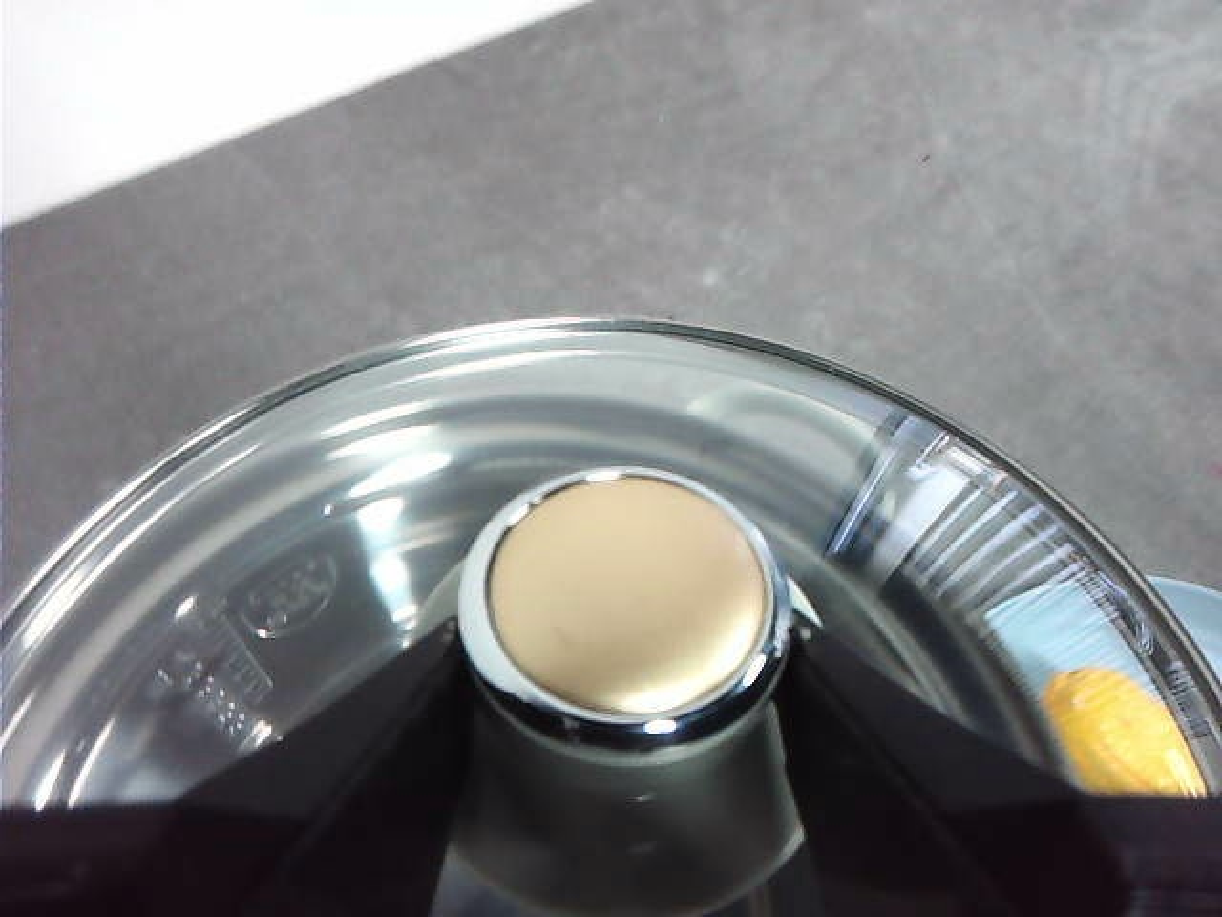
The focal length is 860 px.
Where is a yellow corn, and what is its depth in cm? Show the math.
Position in the image: (1117, 726)
Edges: (1067, 759), (1171, 715)
Apparent size = √((1171 - 1067)² + (759 - 715)²) = 113 px
True size ≈ 2.1 cm
Distance from the camera = focal length · true size / apparent size = 860 · 2.1 / 113 = 16.0 cm
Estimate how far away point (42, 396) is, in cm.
41.9
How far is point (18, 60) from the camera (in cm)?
46.0
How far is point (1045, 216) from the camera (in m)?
0.52
